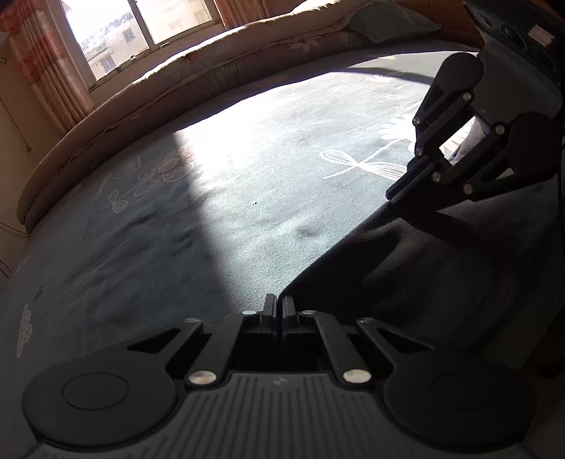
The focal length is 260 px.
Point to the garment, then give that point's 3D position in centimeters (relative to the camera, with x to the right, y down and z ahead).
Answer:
[441, 268], at (12.1, 2.2, 16.8)

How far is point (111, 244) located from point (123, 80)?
2.251 metres

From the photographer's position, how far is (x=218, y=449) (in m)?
0.038

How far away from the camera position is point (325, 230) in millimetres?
247

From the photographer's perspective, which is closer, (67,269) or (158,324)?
(158,324)

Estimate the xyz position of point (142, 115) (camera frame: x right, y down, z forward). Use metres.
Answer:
(-0.490, -0.441, 0.773)

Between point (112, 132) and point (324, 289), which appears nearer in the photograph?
point (324, 289)

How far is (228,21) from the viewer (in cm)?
168.3

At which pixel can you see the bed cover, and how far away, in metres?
(247, 184), 0.343 metres

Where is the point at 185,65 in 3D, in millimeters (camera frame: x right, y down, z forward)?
(-330, -614, 739)

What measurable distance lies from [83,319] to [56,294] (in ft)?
0.464

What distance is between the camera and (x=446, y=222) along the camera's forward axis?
19.0 centimetres

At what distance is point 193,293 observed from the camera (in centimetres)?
24.4

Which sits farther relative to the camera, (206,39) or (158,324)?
(206,39)

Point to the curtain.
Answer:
(46,71)

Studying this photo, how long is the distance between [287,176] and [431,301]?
9.05 inches

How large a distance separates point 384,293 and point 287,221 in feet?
0.436

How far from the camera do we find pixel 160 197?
0.404 m

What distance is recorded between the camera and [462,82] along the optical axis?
13.7 cm

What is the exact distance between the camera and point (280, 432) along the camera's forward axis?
4.3cm
